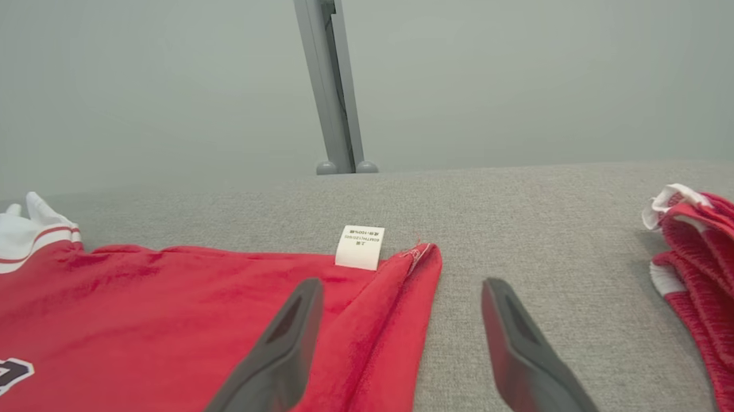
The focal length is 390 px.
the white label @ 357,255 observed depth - 23.2 centimeters
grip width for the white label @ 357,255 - 2.5 centimeters
